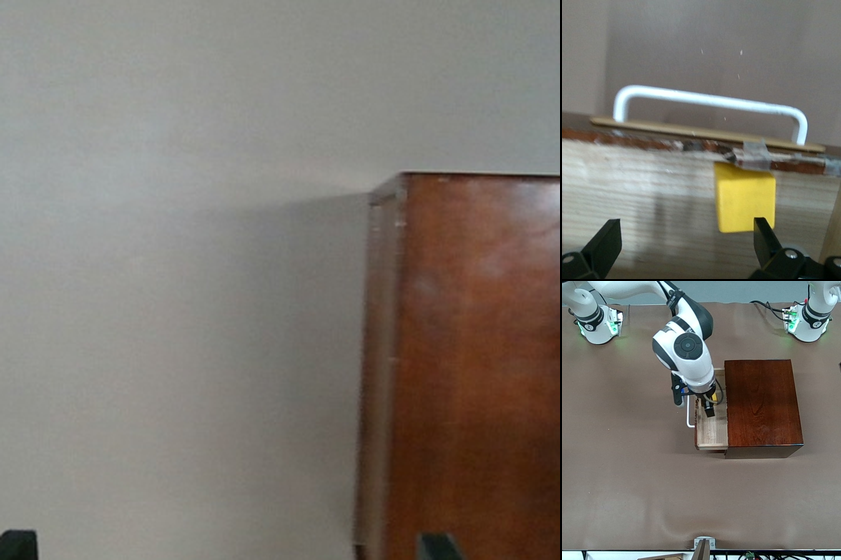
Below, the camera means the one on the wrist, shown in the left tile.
### Estimate the distance between the camera and the spot at (152, 46).
59.3 centimetres

### Estimate the distance between the camera and the spot at (39, 236).
61.1 centimetres

### Estimate the distance between the camera and the spot at (472, 366).
39.0 centimetres

### Estimate the distance between the camera and the spot at (513, 14).
57.7 centimetres

### Estimate the distance between the camera and the spot at (342, 503).
61.6 centimetres

### Estimate the distance between the camera and the spot at (491, 484).
39.4 centimetres

### The spot at (328, 2) is how far from the camera?
58.4 centimetres

### Length of the straight line joining the spot at (491, 484) and the spot at (328, 2)?
42.6 centimetres

